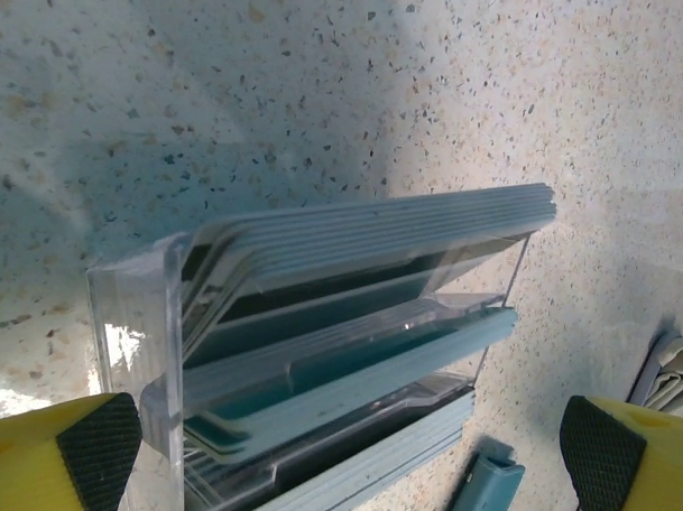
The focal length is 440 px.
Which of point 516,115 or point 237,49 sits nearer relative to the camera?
point 237,49

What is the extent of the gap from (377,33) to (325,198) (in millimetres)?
59

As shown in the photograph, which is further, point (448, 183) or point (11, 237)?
point (448, 183)

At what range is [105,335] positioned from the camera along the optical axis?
0.115 meters

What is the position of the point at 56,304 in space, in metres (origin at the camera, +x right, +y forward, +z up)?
(-0.073, 0.110, -0.012)

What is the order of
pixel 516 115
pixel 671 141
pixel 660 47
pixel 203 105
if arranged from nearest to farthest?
pixel 203 105 < pixel 516 115 < pixel 660 47 < pixel 671 141

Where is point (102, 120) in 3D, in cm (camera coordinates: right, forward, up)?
(-5.8, 10.6, 3.3)

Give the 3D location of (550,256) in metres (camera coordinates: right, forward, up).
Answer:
(0.131, 0.272, 0.000)

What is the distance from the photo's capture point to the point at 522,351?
28.3 cm

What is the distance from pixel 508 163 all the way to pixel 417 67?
0.080 metres

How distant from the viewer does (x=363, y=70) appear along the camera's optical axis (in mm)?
149

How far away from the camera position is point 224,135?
0.126m

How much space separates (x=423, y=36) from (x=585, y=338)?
294 millimetres

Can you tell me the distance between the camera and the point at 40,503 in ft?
0.215

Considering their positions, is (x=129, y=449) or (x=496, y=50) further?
(x=496, y=50)

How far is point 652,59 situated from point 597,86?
75mm

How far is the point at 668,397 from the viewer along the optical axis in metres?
0.459

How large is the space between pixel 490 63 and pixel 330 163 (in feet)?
0.309

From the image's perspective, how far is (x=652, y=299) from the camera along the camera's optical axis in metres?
0.438

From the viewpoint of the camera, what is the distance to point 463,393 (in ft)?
0.452

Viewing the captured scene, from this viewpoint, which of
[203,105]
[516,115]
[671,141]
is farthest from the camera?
[671,141]

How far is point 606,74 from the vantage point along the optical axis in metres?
0.255

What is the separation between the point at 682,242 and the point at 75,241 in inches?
21.44
